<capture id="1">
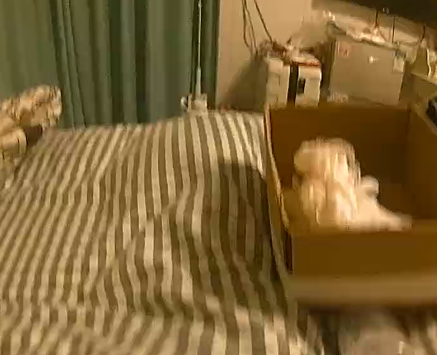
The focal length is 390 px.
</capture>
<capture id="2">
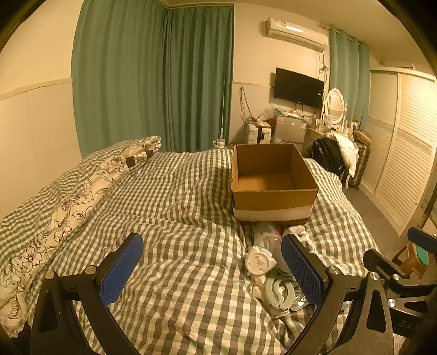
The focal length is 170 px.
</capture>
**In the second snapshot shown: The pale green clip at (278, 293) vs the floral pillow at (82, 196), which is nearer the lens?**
the pale green clip

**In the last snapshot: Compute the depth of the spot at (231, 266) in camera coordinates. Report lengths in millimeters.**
254 mm

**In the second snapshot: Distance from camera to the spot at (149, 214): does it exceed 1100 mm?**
no

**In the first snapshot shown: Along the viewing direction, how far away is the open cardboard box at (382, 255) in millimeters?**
276 mm

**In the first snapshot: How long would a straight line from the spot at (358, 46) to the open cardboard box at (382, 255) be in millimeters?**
1769 mm

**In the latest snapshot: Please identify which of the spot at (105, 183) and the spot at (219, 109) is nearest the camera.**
the spot at (105, 183)

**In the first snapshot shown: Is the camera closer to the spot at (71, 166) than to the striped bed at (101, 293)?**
no

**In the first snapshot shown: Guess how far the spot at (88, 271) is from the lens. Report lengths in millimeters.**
396 mm

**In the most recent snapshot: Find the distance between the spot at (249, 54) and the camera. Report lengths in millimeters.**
1673 mm

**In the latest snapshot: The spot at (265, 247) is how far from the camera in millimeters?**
292 mm

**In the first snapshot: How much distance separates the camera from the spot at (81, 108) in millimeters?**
2273 mm

